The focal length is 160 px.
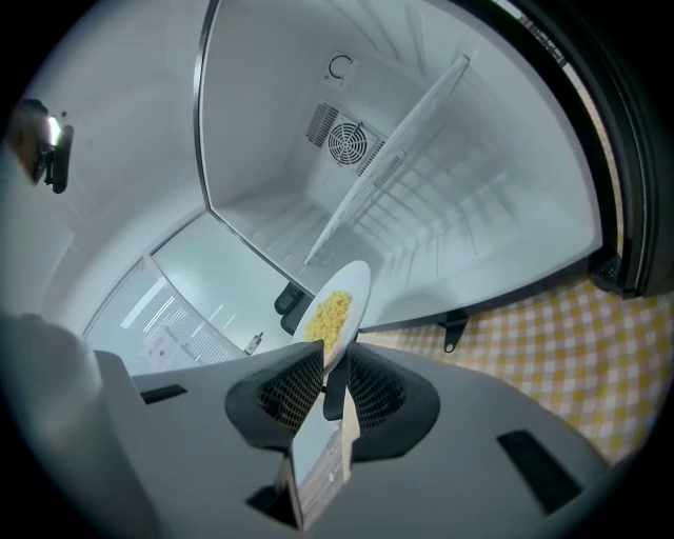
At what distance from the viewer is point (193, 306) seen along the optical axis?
1.034 metres

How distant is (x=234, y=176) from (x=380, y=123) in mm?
290

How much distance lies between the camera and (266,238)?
1.002 feet

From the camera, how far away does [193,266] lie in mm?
1164

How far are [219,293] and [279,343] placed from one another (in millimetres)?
686

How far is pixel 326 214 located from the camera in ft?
1.315

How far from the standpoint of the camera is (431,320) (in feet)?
0.646

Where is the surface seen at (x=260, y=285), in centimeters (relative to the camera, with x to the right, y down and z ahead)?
(-70.2, 16.9, 138.4)

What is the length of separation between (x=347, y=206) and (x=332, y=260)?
0.172 meters

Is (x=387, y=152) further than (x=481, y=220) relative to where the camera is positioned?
No

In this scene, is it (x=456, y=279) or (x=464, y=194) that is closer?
(x=456, y=279)

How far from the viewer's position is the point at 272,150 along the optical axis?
287 millimetres

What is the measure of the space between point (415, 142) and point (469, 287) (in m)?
0.249

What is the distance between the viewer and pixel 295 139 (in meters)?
0.300

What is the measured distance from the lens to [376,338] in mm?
353

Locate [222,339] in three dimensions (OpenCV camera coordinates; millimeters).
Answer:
(-907, 575, 1045)

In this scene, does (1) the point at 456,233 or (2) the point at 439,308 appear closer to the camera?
(2) the point at 439,308
